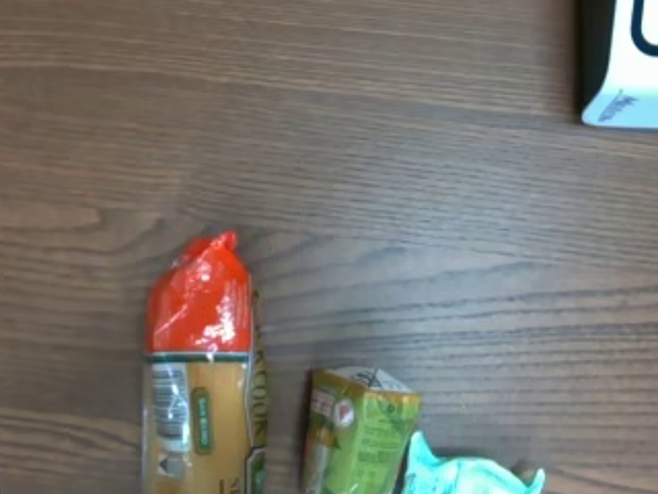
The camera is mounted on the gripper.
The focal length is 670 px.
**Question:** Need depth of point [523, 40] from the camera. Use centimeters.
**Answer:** 42.4

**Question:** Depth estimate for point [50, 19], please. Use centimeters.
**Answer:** 42.2

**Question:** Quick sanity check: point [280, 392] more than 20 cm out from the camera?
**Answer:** Yes.

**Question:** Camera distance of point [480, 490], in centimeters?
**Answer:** 36.6

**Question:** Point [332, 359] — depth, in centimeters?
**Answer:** 40.2

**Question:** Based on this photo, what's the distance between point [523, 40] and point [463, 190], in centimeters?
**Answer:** 10.6

